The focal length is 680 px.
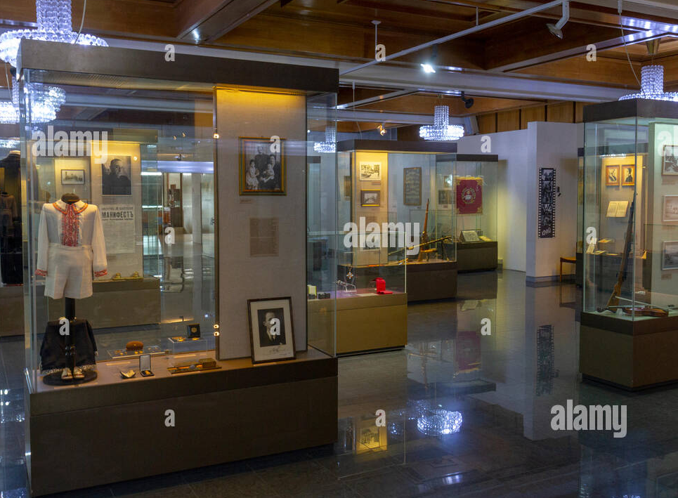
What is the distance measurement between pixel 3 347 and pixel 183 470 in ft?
16.9

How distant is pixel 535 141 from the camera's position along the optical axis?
14.8 meters

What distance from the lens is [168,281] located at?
4948 millimetres

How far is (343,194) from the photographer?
942cm

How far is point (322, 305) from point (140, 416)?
144 cm

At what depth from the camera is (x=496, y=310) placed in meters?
10.9

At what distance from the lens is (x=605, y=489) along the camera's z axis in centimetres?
406

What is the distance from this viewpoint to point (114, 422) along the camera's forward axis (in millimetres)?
4276

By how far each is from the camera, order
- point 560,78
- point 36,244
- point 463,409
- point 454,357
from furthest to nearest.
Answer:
point 560,78 → point 454,357 → point 463,409 → point 36,244

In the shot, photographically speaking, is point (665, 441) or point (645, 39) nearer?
point (665, 441)

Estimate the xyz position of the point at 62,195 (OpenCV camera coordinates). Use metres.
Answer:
(-1.72, -0.33, 4.39)

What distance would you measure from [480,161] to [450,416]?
11301 millimetres

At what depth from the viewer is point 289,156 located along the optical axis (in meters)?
4.88

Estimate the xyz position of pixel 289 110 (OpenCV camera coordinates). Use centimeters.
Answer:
(-34, -97, 487)

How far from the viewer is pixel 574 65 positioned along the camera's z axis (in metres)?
11.0

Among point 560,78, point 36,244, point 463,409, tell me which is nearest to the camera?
point 36,244

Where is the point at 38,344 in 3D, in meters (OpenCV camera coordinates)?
(-1.84, 0.59, 4.29)

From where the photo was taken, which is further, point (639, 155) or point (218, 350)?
point (639, 155)

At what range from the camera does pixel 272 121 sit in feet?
15.8

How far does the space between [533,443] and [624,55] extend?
816 centimetres

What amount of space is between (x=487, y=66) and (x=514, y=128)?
25.5 feet

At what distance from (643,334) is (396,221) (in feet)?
16.4

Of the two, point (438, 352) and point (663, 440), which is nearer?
point (663, 440)
